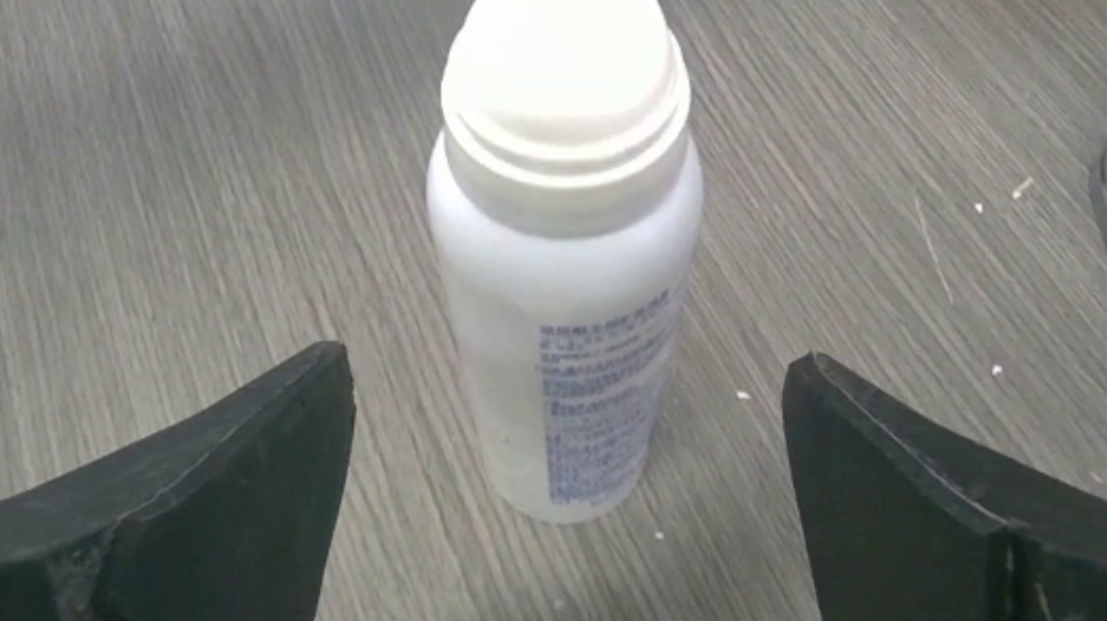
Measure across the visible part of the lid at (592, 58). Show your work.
Actual size ~ 3.1 cm
Endpoints: (442, 82), (675, 46)
Size in the image = sqrt((675 - 442)**2 + (82 - 46)**2) = 236 px
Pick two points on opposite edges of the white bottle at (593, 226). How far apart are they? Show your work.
Actual size ~ 3.9 cm
Endpoints: (431, 226), (696, 226)
Size in the image = 696 - 431 = 265 px
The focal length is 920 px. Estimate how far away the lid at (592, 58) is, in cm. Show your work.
Depth = focal length * actual size / size in the image = 920 * 3.1 / 236 = 12.1 cm
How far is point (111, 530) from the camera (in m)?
0.076
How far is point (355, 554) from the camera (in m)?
0.228
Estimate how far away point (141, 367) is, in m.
0.253
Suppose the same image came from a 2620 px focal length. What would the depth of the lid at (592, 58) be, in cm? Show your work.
Depth = focal length * actual size / size in the image = 2620 * 3.1 / 236 = 34.4 cm
